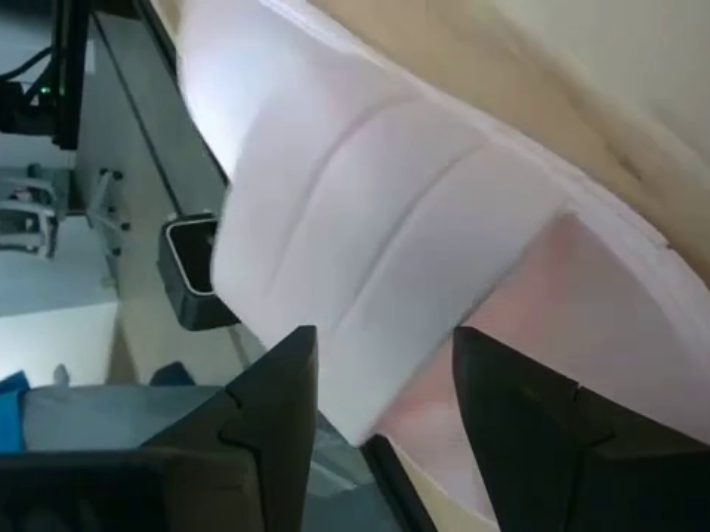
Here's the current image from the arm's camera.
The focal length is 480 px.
Of the surface at 676,275 and the surface at 417,285, which one is farther from the camera? Answer: the surface at 417,285
Of the surface at 198,300 and the surface at 141,219, which one is farther from the camera? Answer: the surface at 141,219
Of the surface at 283,504 and the surface at 644,56, which one is farther from the camera? Answer: the surface at 644,56
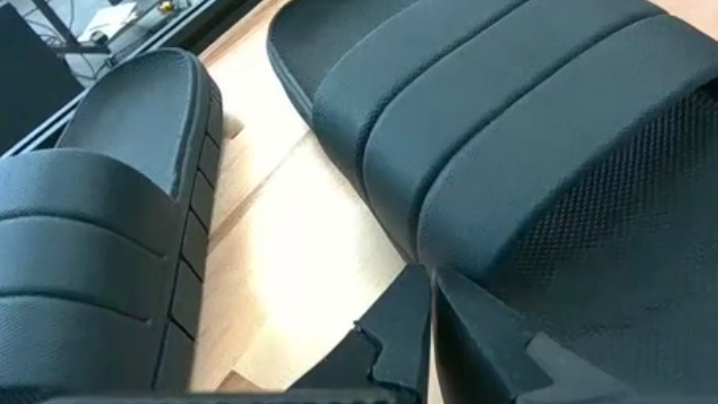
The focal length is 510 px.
Of the surface at 598,317 and the surface at 418,48, which one is farther from the camera? Answer: the surface at 418,48
Of the surface at 347,319 and the surface at 311,76, which one is farther from the camera? Answer: the surface at 311,76
Of the surface at 212,340 and the surface at 572,112, which one is farther from the camera? Answer: the surface at 212,340
